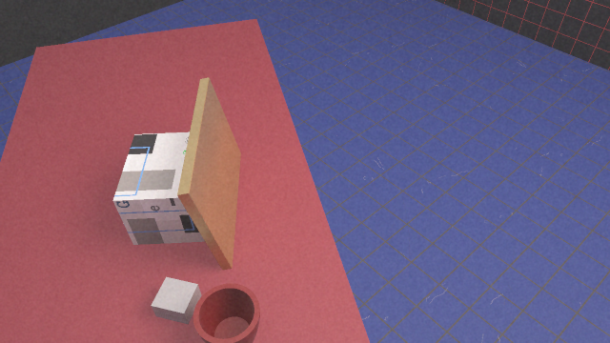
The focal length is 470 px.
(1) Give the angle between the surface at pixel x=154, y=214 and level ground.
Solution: 90 degrees.
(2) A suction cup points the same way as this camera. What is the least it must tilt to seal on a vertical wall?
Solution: 45 degrees.
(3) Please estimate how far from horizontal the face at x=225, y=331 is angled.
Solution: 0 degrees.
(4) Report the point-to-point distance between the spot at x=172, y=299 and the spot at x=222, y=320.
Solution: 2 inches.
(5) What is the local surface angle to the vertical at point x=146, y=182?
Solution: 90 degrees.
